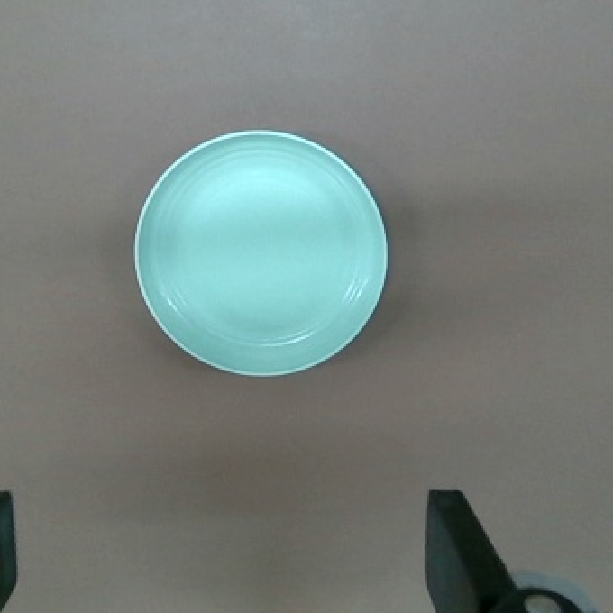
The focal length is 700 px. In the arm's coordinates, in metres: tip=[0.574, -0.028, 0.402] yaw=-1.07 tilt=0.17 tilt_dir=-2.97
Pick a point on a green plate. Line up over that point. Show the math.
Green plate: pixel (258, 251)
Going straight down, the gripper lands at: (281, 193)
Offset right in the image ≈ -0.020 m
Offset up in the image ≈ -0.047 m
Image right, in the arm's axes = (cos(yaw), sin(yaw)) = (cos(-1.07), sin(-1.07)) = (0.480, -0.877)
Image up, in the arm's axes = (-sin(yaw), cos(yaw)) = (0.877, 0.480)
Move = offset right × image right + offset up × image up = -0.020 × (0.480, -0.877) + (-0.047) × (0.877, 0.480) = (-0.051, -0.005) m
New position = tip + move = (0.574, -0.028) + (-0.051, -0.005) = (0.523, -0.033) m
Distance to move = √((-0.051)² + (-0.005)²) = 0.051 m
Lined up to begin with (within 0.02 m)? 0.051 ≥ 0.02, so no
